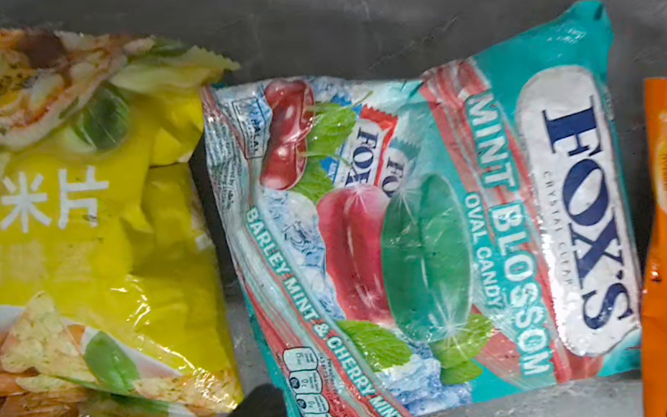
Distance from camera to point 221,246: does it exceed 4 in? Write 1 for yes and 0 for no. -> 1
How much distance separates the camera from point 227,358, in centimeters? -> 19.8 cm
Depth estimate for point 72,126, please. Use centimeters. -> 18.1 cm
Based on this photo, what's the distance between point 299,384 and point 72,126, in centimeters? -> 10.9 cm
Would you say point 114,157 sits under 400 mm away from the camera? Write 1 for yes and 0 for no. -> 1
